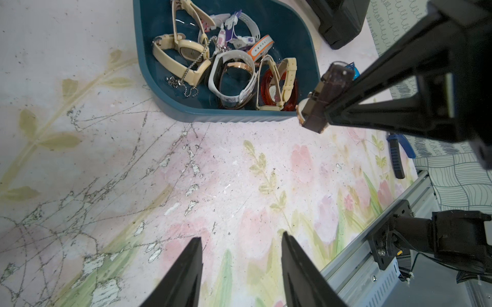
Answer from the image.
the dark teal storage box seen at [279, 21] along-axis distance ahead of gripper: 0.27 m.
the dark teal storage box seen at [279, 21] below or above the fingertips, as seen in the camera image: Above.
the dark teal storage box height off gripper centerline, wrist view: 0.13 m up.
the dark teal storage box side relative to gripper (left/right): Right.
